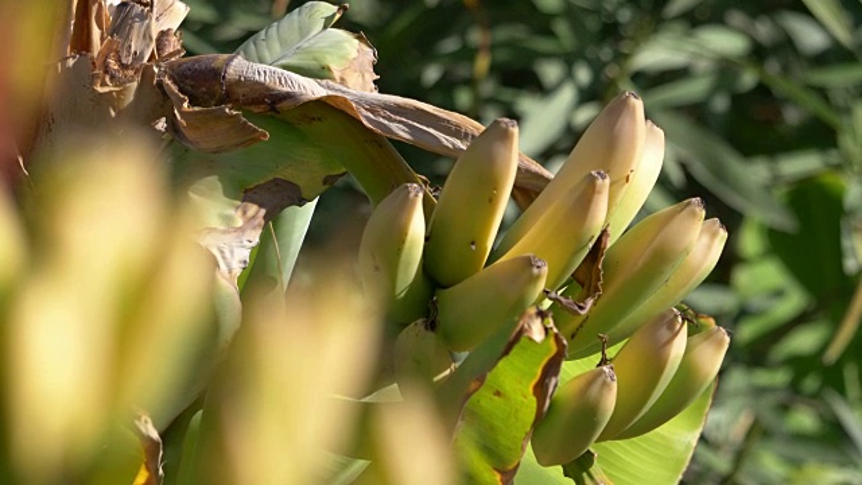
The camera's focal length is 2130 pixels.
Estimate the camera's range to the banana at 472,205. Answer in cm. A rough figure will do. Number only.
95
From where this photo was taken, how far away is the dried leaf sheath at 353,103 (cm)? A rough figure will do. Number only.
94
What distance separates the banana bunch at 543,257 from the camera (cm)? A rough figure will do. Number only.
95
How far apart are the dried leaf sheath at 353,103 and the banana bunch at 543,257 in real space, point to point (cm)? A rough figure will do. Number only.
11
